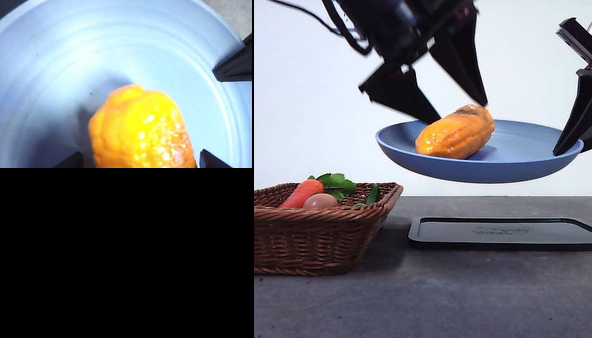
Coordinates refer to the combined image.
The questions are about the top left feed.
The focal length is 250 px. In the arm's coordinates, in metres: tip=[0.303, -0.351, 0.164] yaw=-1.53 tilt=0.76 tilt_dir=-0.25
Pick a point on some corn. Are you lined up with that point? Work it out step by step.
Corn: at (146, 164)
Going straight down, the gripper lands at: (144, 157)
Error right in the picture ~ -0.005 m
Error up in the picture ~ -0.005 m
Picture right, in the arm's axes = (cos(yaw), sin(yaw)) = (cos(-1.53), sin(-1.53)) = (0.041, -0.999)
Picture up, in the arm's axes = (-sin(yaw), cos(yaw)) = (0.999, 0.041)
Move = error right * picture right + error up * picture up = -0.005 * (0.041, -0.999) + (-0.005) * (0.999, 0.041) = (-0.005, 0.005) m
Goal = tip + move = (0.303, -0.351) + (-0.005, 0.005) = (0.298, -0.346) m
Length of the move = sqrt((-0.005)**2 + 0.005**2) = 0.007 m
Lined up (within 0.02 m)? 0.007 < 0.02, so yes
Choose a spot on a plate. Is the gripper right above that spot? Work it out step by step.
Plate: at (46, 60)
Going straight down, the gripper lands at: (144, 157)
Error right in the picture ~ -0.053 m
Error up in the picture ~ 0.052 m
Picture right, in the arm's axes = (cos(yaw), sin(yaw)) = (cos(-1.53), sin(-1.53)) = (0.041, -0.999)
Picture up, in the arm's axes = (-sin(yaw), cos(yaw)) = (0.999, 0.041)
Move = error right * picture right + error up * picture up = -0.053 * (0.041, -0.999) + 0.052 * (0.999, 0.041) = (0.050, 0.055) m
Goal = tip + move = (0.303, -0.351) + (0.050, 0.055) = (0.353, -0.296) m
Length of the move = sqrt(0.050**2 + 0.055**2) = 0.074 m
Lined up (within 0.02 m)? 0.074 >= 0.02, so no
